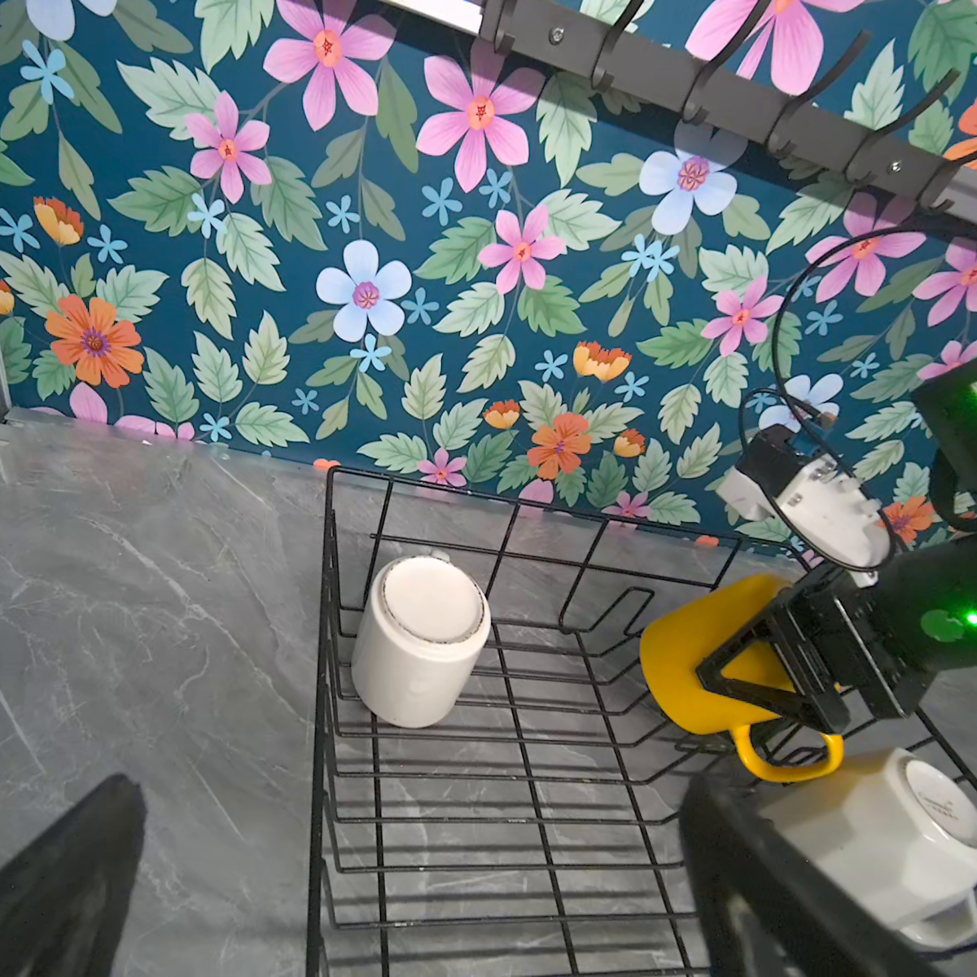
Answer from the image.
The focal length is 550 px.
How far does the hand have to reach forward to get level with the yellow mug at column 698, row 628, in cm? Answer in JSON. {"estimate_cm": 22.2}
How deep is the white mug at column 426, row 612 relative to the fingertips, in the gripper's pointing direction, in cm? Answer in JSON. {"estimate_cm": 21.9}
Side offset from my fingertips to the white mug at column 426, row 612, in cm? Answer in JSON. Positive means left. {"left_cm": -0.4}
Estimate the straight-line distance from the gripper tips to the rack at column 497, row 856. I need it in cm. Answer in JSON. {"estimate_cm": 31.6}
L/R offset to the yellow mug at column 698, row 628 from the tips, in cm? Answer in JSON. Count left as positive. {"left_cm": -18.5}
